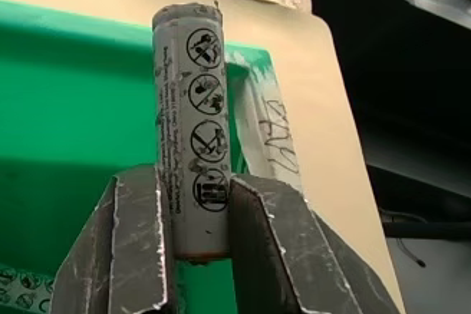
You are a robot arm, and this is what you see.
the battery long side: 0.049 meters
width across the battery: 0.013 meters
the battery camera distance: 0.105 meters
